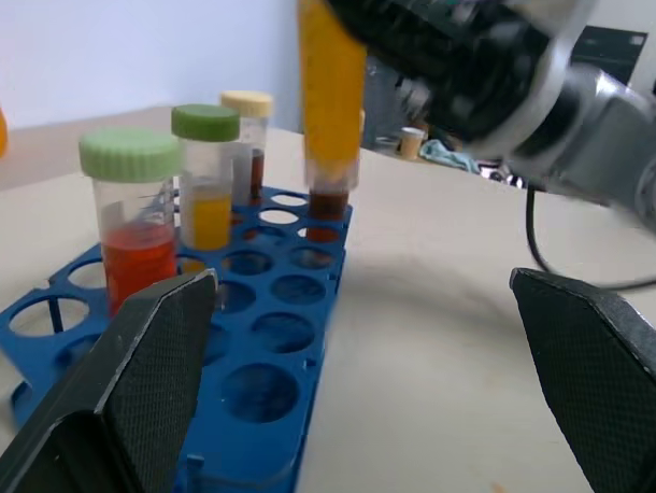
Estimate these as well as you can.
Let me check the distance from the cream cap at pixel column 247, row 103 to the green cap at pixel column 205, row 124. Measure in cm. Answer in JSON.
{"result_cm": 7.0}

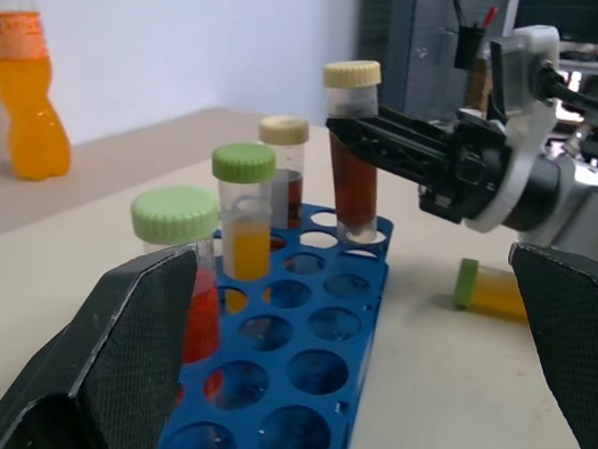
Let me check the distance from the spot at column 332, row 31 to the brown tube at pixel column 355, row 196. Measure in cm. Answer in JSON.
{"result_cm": 92.4}

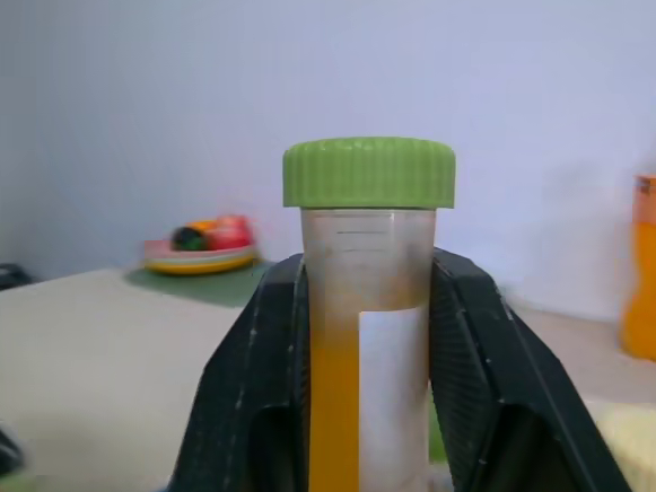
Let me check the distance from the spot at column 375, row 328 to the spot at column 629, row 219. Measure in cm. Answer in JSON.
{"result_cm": 50.2}

